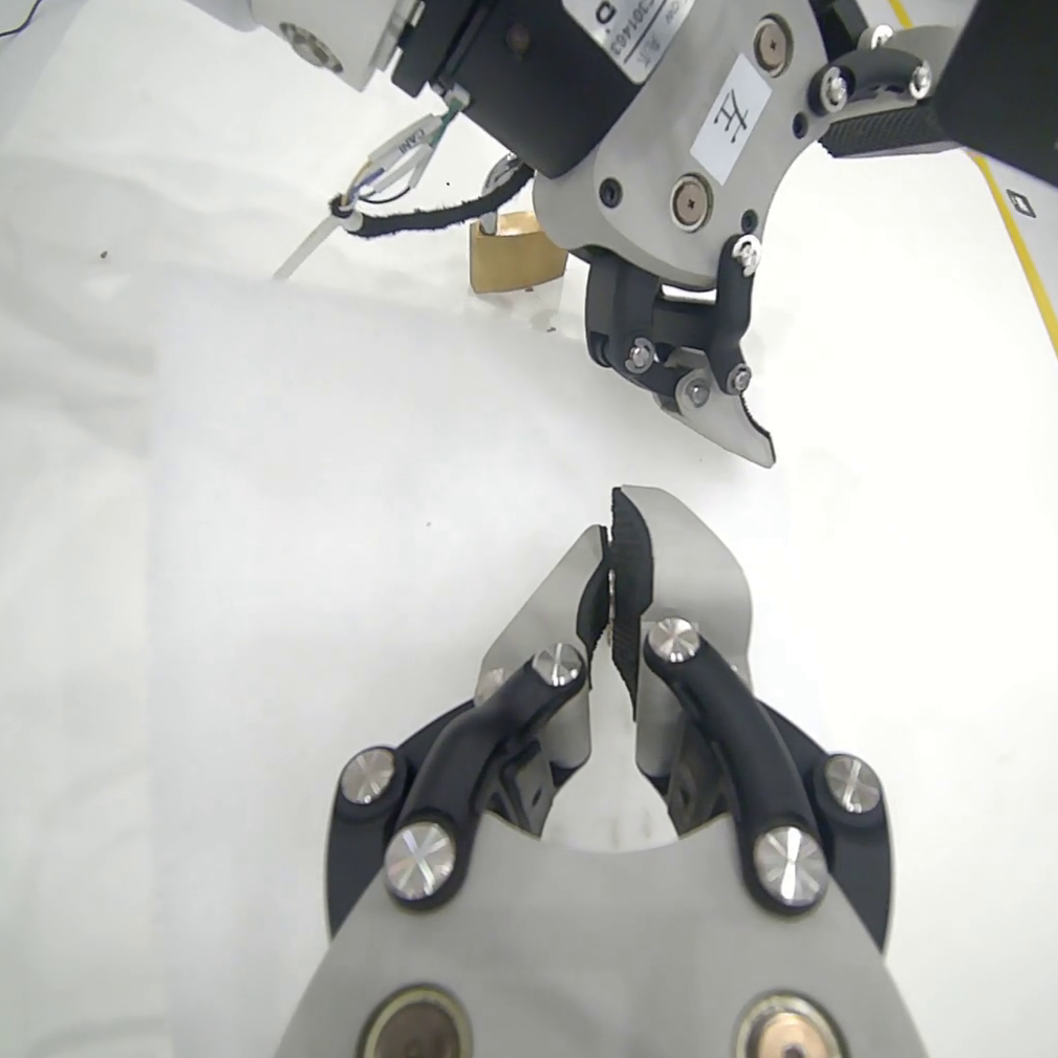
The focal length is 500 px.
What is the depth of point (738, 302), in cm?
13.7
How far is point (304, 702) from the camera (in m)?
0.164
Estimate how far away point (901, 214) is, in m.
0.323
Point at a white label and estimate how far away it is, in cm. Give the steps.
Location: (734, 113)
Edge pixels: (706, 170), (756, 71)
Apparent size = √((756 - 706)² + (170 - 71)²) = 111 px
Real size ≈ 2.5 cm
Depth = focal length × real size / apparent size = 500 × 2.5 / 111 = 11.3 cm
